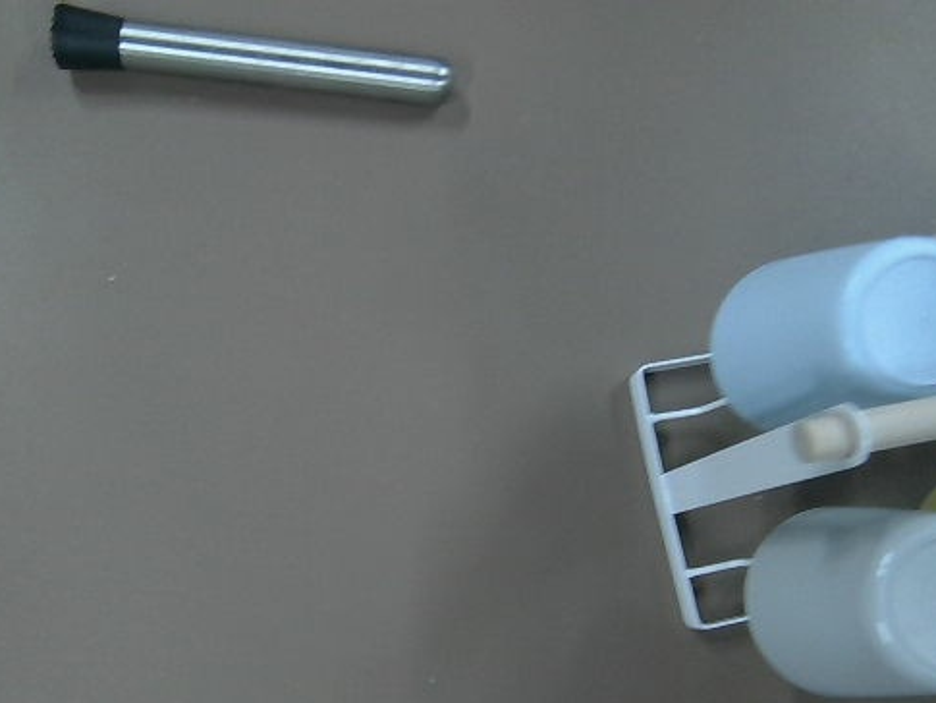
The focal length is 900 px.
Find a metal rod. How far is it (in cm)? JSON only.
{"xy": [251, 55], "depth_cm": 46.0}
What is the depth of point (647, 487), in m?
0.452
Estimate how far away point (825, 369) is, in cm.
30.3
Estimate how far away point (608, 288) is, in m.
0.469
